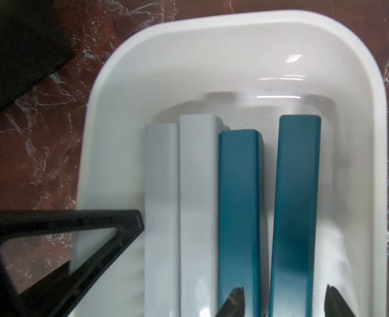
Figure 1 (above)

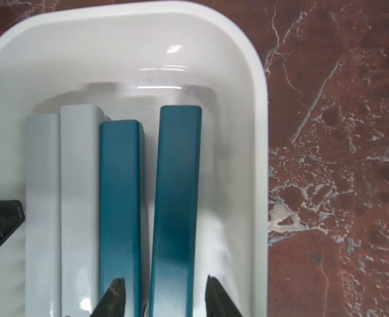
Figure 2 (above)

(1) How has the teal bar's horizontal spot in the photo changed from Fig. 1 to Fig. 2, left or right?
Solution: Left.
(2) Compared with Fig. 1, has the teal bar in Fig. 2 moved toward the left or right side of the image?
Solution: Left.
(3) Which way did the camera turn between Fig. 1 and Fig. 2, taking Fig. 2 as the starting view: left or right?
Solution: Left.
